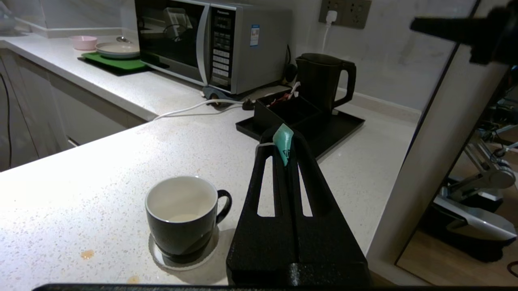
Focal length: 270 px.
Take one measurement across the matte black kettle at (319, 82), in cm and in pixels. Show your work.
Real size: about 17.9 cm
Edges: (297, 80), (354, 86)
Apparent size = sqrt((354 - 297)^2 + (86 - 80)^2) = 57 px
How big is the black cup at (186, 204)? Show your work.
Real size: about 10.6 cm
Edges: (159, 248), (203, 179)
Apparent size = sqrt((203 - 159)^2 + (248 - 179)^2) = 82 px
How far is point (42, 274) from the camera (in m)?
0.332
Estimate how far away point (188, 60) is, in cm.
91.6
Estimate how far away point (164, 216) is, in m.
0.351
